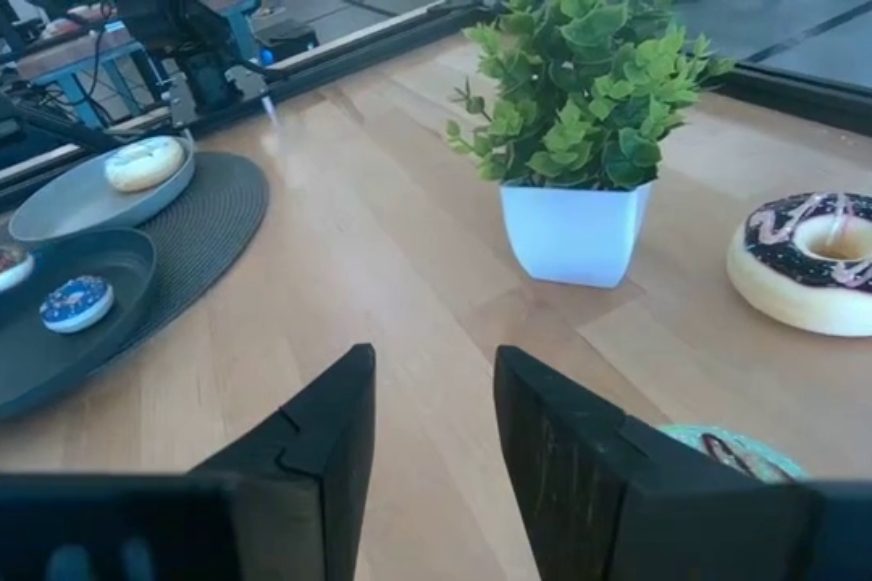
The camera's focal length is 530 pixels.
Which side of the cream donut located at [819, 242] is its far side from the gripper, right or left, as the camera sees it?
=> right
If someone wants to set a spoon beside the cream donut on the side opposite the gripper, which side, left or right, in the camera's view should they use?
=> right
